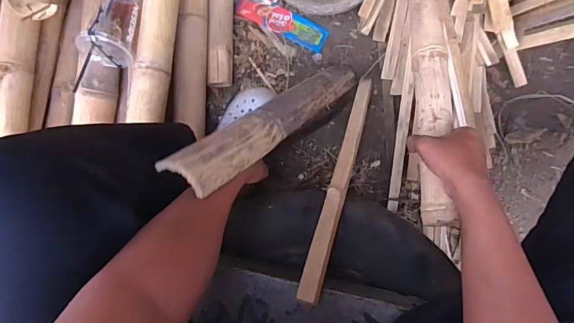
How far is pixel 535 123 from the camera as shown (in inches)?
30.80

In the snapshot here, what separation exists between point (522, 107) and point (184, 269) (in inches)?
28.20

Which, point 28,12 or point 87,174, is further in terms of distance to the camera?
point 28,12

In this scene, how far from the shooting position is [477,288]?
0.423 meters

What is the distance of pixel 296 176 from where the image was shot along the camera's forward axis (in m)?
0.839

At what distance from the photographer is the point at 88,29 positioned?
659 millimetres

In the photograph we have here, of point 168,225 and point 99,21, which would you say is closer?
point 168,225

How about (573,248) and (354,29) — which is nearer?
(573,248)

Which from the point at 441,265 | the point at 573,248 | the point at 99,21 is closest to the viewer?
the point at 573,248

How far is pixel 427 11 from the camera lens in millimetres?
609

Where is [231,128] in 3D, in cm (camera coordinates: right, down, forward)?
(-7.3, -4.3, 53.1)

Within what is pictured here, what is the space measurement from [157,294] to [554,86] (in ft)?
2.635

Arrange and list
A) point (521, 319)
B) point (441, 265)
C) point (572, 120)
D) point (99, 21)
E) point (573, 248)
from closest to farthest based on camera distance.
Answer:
point (521, 319)
point (573, 248)
point (441, 265)
point (99, 21)
point (572, 120)

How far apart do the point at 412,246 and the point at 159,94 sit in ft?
1.600

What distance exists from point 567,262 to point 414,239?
0.616ft

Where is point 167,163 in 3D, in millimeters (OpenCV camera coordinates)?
(-133, 2, 455)

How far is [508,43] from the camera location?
2.371ft

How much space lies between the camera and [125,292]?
0.320 m

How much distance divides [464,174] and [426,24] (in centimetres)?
25.1

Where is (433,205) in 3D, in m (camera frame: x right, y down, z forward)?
(0.187, 0.057, 0.523)

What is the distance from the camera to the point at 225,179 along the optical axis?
477 mm

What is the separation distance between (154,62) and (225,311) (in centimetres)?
43.2

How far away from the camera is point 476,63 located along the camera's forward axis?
76.1 cm
